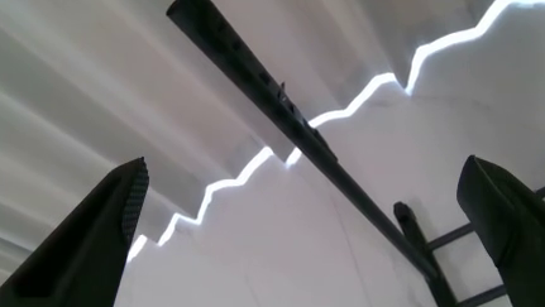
Q: Range to the spot at pixel (109, 57)?
a: 10.9 in
b: 5.7 in
c: 20.8 in
d: 39.6 in
A: d
Q: So how far away from us is the spot at pixel (268, 258) in this picture?
a: 43.6 in
b: 29.9 in
A: a
Q: How far does the spot at pixel (266, 22) lie from the point of view of this shot?
a: 196.0 in
b: 68.8 in
c: 116.1 in
d: 40.7 in
A: d
Q: Has the spot at pixel (474, 0) got more than 100 in of space between it and the camera?
a: No
b: Yes
A: a
Q: Need to know the nearer one: the spot at pixel (189, 240) or the spot at pixel (281, 10).
a: the spot at pixel (189, 240)
b: the spot at pixel (281, 10)
A: b
Q: Can you tell how far the spot at pixel (444, 123) is from the camera?
a: 192.7 in
b: 88.3 in
c: 40.5 in
A: c
